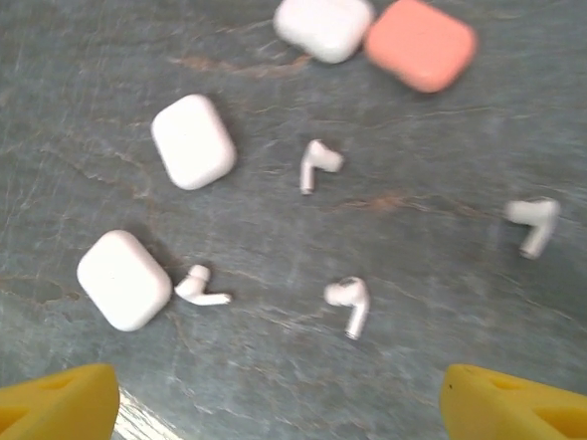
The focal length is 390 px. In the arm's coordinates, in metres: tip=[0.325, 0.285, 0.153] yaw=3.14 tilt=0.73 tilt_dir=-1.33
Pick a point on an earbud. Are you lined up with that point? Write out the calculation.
Earbud: pixel (349, 293)
Where the gripper would land if lowered vertically: (327, 354)
Gap right in the image ≈ 0.015 m
Gap up in the image ≈ 0.032 m
Image right, in the arm's axes = (cos(yaw), sin(yaw)) = (cos(3.14), sin(3.14)) = (-1.000, 0.002)
Image up, in the arm's axes = (-sin(yaw), cos(yaw)) = (-0.002, -1.000)
Move = gap right * image right + gap up * image up = 0.015 * (-1.000, 0.002) + 0.032 * (-0.002, -1.000) = (-0.015, -0.032) m
Goal = tip + move = (0.325, 0.285) + (-0.015, -0.032) = (0.310, 0.253) m
Distance to move = sqrt((-0.015)^2 + (-0.032)^2) = 0.035 m
Lined up (within 0.02 m)? 0.035 >= 0.02, so no
